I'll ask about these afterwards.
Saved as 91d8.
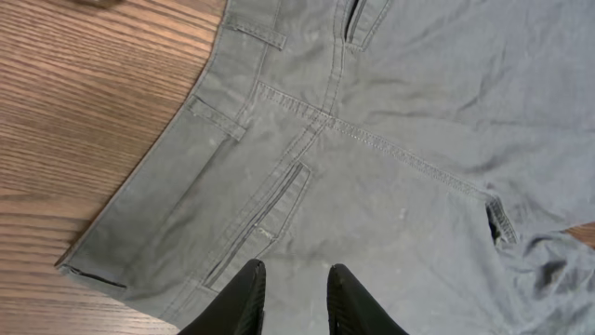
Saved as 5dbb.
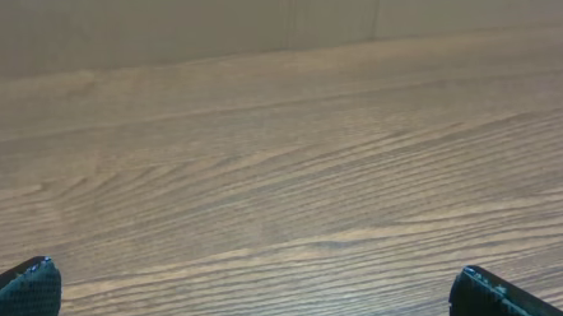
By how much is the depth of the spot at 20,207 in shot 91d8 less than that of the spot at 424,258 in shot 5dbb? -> 10.3 centimetres
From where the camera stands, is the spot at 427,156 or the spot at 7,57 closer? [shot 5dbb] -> the spot at 427,156
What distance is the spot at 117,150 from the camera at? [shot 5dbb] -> approx. 41.4 centimetres
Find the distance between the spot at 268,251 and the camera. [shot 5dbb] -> approx. 31.6 centimetres
